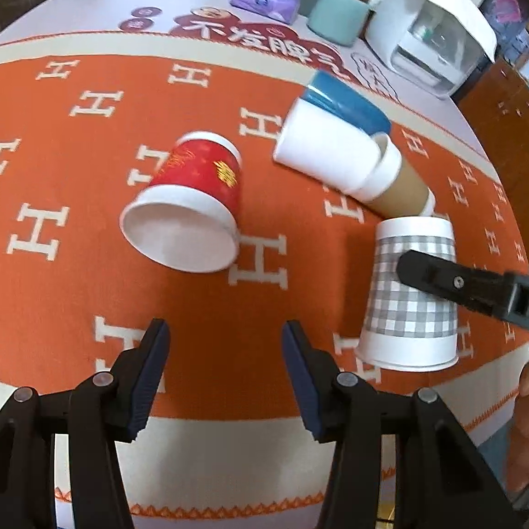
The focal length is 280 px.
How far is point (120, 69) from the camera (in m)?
0.28
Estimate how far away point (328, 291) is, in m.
0.23
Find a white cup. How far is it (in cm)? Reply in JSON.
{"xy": [316, 143], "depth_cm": 22.1}
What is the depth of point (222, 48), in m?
0.34
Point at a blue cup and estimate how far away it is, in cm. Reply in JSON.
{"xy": [329, 93], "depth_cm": 24.9}
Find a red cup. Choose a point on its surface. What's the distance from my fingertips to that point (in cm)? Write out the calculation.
Where the fingertips would meet: pixel (226, 324), depth ~ 13.1 cm
Red cup: pixel (181, 222), depth ~ 16.7 cm
Forward = object depth - fingertip depth = 16.7 - 13.1 = 3.6 cm
Right of the fingertips ~ -2.7 cm
Down from the fingertips ~ -5.1 cm
Total distance = sqrt(forward**2 + right**2 + down**2) = sqrt(3.6**2 + (-2.7)**2 + (-5.1)**2) = 6.8 cm
